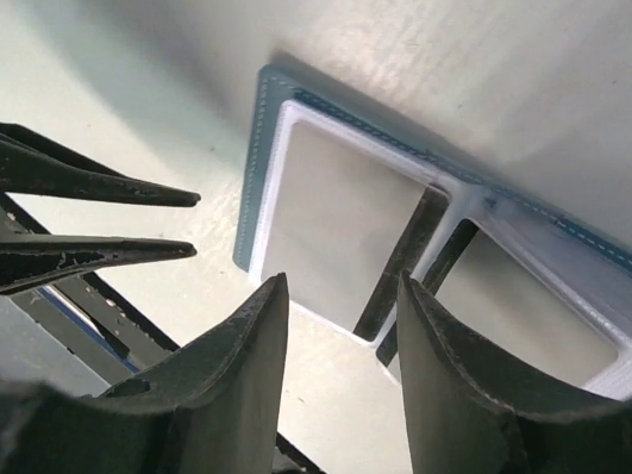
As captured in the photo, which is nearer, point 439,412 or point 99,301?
point 439,412

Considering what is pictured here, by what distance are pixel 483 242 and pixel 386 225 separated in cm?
3.2

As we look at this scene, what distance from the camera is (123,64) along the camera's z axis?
198 millimetres

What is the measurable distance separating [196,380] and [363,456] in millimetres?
251

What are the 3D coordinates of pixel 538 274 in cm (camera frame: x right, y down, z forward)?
(6.1, 1.0, 13.6)

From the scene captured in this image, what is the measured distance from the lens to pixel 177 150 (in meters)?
0.214

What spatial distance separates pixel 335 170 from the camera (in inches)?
6.37

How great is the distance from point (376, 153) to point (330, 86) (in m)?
0.027

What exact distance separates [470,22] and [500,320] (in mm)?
86

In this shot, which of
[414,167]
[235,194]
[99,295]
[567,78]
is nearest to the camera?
[567,78]

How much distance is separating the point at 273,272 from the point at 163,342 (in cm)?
16.0

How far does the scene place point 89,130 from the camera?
0.774 ft

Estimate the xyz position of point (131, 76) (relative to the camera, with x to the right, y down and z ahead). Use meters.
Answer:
(-0.071, -0.062, 0.201)

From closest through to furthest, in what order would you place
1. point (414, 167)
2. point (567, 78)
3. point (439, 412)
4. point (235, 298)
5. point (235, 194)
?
point (439, 412) → point (567, 78) → point (414, 167) → point (235, 194) → point (235, 298)

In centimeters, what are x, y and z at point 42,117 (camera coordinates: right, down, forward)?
(-12.9, -5.7, 24.9)

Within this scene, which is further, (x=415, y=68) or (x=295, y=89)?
(x=295, y=89)

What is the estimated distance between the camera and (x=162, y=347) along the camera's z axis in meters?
0.342

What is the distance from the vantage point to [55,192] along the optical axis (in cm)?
15.9

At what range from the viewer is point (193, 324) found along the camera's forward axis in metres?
0.301

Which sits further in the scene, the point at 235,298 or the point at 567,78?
the point at 235,298

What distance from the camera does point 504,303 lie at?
0.490ft

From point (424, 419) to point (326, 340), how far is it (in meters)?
0.151

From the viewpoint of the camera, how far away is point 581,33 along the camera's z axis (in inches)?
4.50
